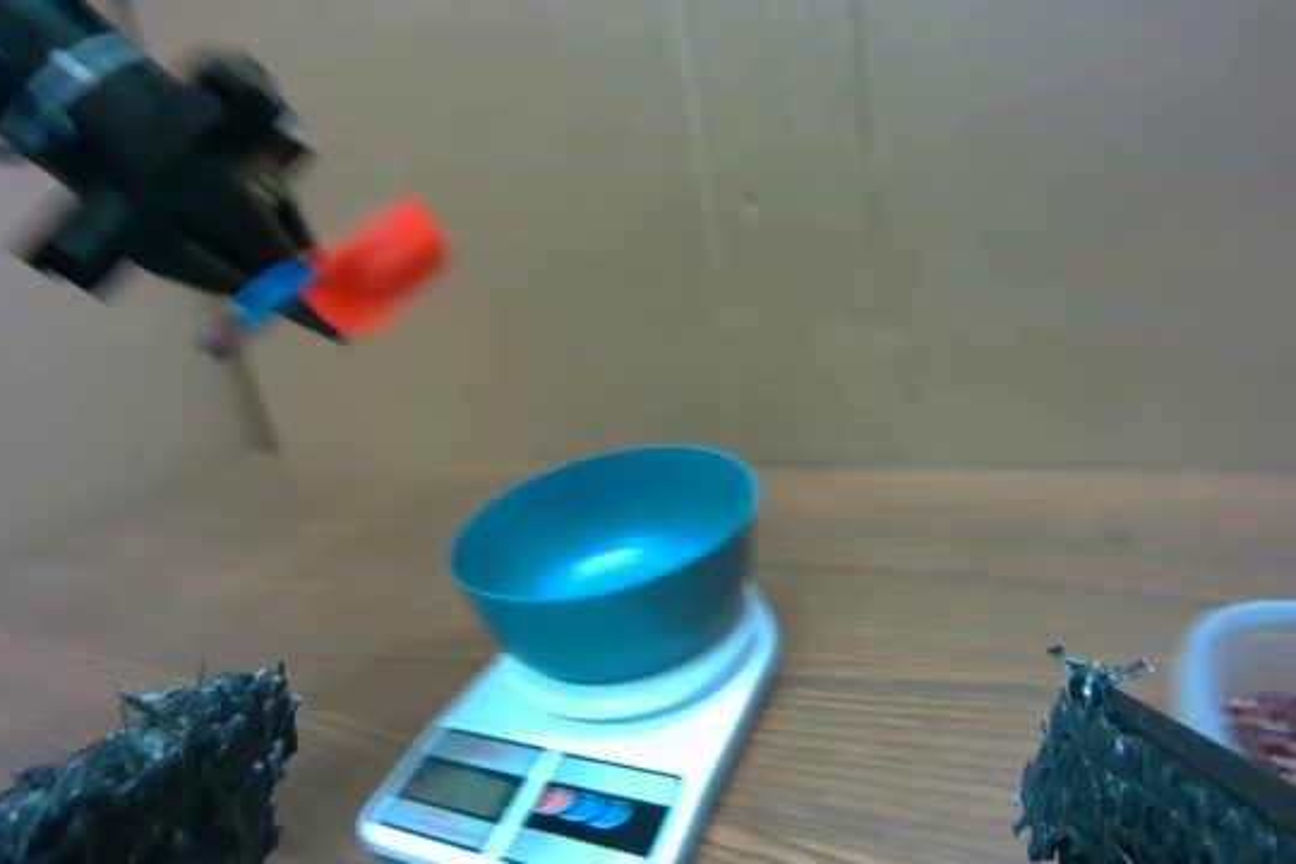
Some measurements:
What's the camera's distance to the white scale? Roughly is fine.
35 cm
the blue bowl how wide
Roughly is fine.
13 cm
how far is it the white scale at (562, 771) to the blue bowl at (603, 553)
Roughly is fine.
15 cm
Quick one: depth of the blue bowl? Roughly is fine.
48 cm
